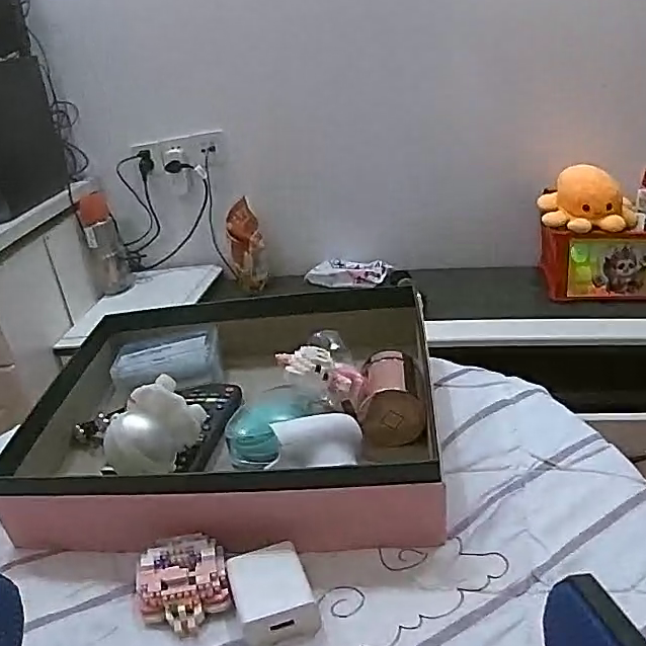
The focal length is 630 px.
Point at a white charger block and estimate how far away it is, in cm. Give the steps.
Position in the image: (276, 607)
Edge pixels: (235, 607), (309, 585)
Size in the image = sqrt((309 - 235)^2 + (607 - 585)^2) = 77 px
Actual size ≈ 3.9 cm
Distance = focal length * actual size / size in the image = 630 * 3.9 / 77 = 31.9 cm
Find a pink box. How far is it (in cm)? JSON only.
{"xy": [51, 497], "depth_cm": 36.0}
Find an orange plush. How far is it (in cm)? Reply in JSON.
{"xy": [585, 200], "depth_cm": 109.7}
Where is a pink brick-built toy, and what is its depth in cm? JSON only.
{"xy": [180, 584], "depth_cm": 31.9}
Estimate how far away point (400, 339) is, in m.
0.51
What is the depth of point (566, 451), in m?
0.38
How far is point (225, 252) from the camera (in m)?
1.57
